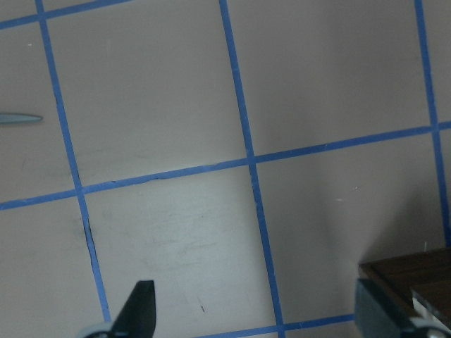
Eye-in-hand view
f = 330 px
is the gripper right of the scissors near (7, 117) -> Yes.
If the gripper moves 70 cm in the direction it points, is it still short of the scissors near (7, 117), or not? -> No.
Does the robot need to move its hand up or down, as its camera sees things, to point at the scissors near (7, 117)? -> Camera frame says up.
